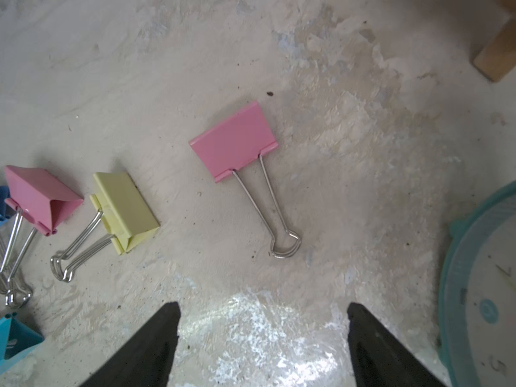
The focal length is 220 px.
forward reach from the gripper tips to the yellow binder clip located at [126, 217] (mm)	66
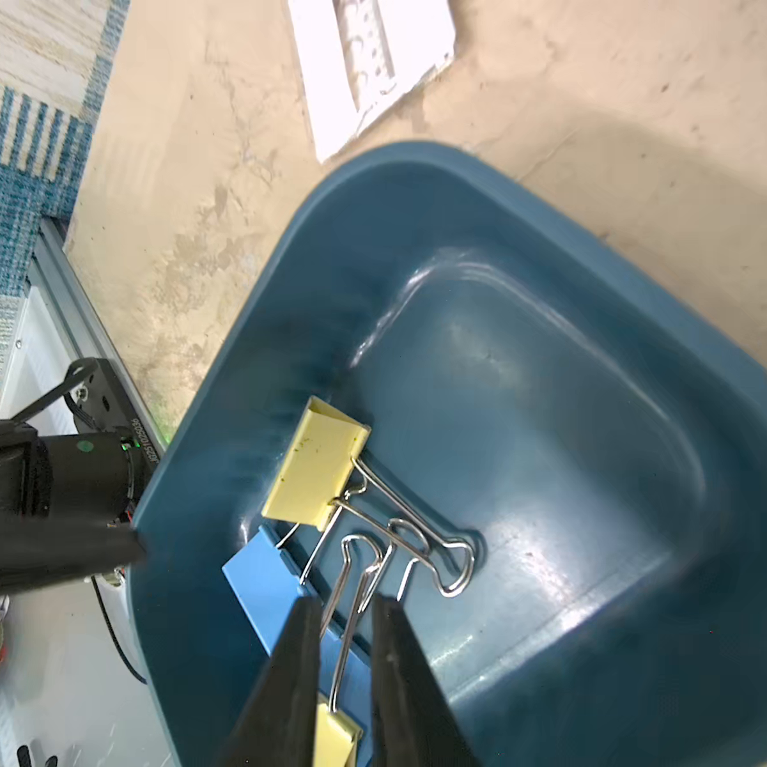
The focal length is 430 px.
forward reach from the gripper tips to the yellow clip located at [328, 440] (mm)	95
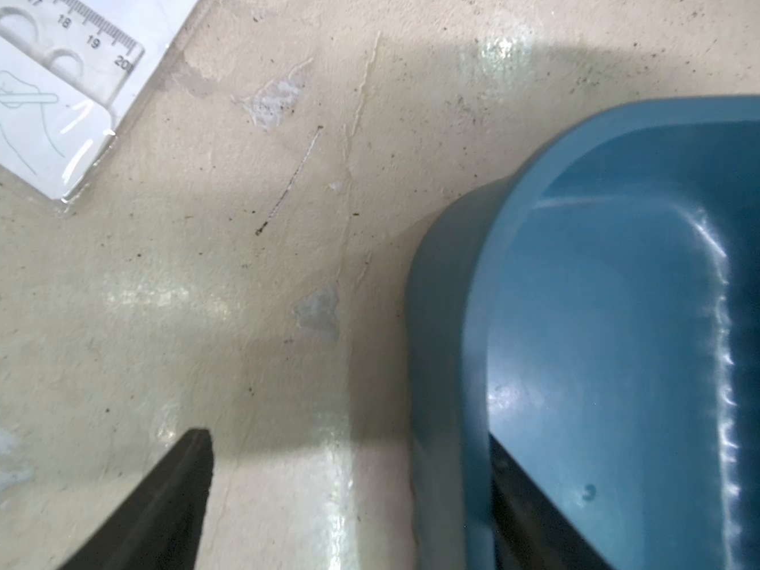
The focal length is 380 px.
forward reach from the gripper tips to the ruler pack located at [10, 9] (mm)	61
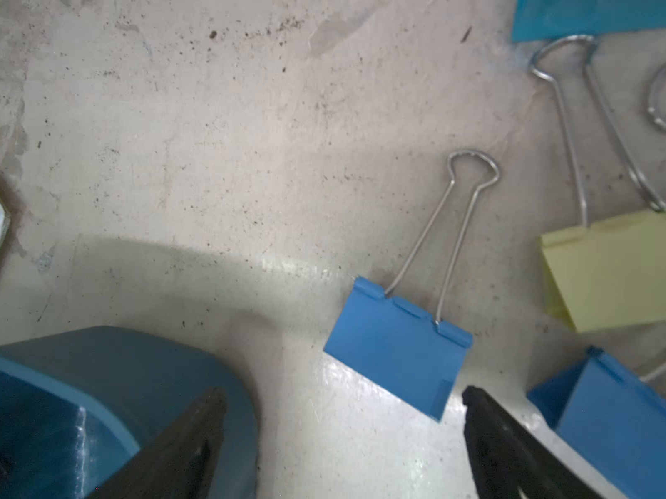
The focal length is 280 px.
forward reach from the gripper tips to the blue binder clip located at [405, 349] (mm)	21
